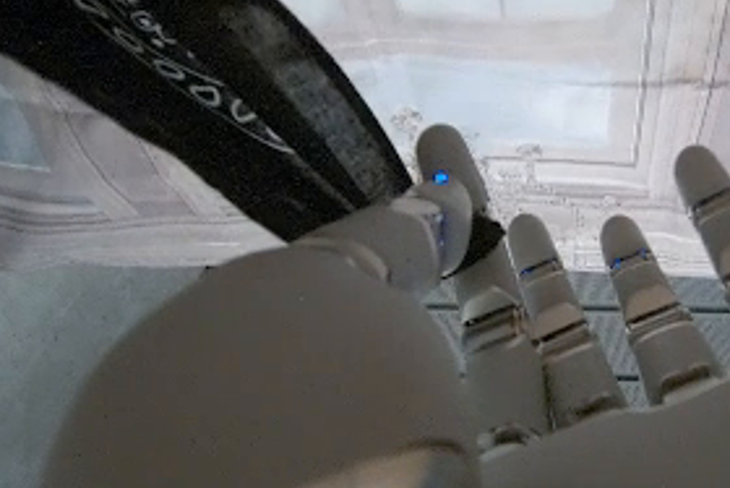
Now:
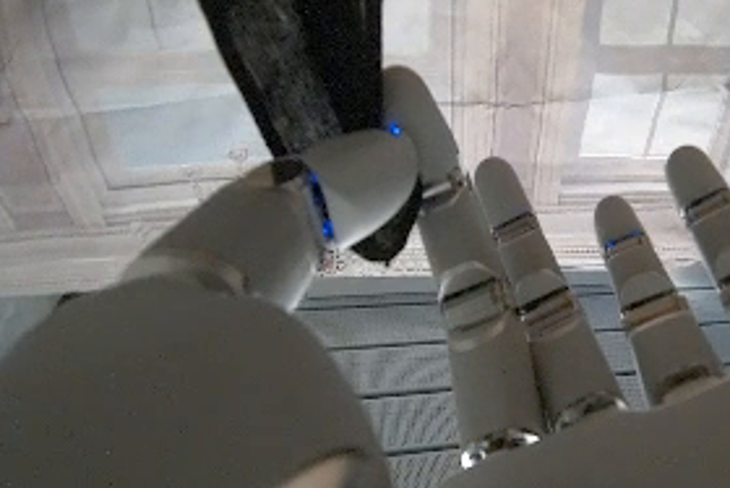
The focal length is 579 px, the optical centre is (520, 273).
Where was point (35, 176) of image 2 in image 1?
[142, 169]
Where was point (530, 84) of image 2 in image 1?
out of view
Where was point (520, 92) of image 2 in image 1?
out of view
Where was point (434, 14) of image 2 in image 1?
out of view
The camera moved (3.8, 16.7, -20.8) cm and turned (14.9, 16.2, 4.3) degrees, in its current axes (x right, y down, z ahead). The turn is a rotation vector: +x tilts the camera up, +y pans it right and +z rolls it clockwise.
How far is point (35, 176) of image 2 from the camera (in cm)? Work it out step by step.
Match in image 1: (142, 169)
Lens distortion: small, but non-square pixels can throw off triangulation
Depth by eye ≈ 63.3 cm
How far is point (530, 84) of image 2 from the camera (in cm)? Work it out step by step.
Match in image 1: out of view, so can't triangulate
Depth by eye ≈ 67.6 cm
